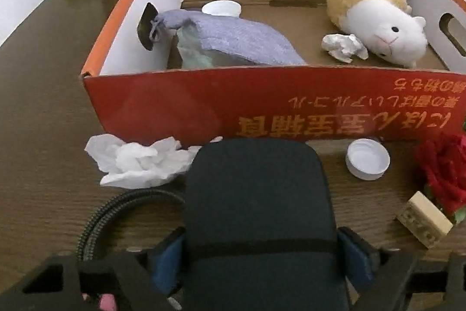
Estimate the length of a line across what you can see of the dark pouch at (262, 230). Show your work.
True size ≈ 6.7 cm
Edges: (184, 230), (337, 230)
Apparent size = 337 − 184 = 153 px
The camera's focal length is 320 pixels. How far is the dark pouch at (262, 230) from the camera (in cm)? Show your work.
Distance from the camera = focal length × true size / apparent size = 320 × 6.7 / 153 = 14.0 cm
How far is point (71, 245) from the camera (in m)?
0.172
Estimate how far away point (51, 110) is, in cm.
24.5
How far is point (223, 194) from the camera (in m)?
0.147
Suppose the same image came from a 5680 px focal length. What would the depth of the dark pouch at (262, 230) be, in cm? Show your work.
Distance from the camera = focal length × true size / apparent size = 5680 × 6.7 / 153 = 248.7 cm
